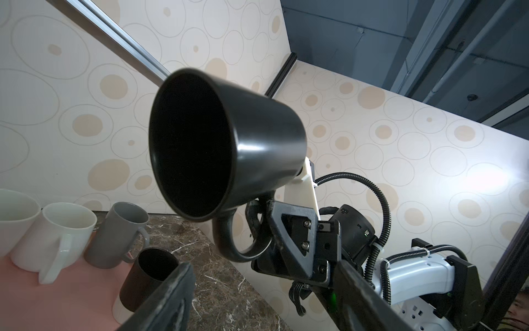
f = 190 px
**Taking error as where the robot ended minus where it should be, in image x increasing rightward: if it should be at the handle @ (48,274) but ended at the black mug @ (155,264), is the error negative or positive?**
positive

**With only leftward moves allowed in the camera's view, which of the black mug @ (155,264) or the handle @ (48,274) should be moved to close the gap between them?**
the black mug

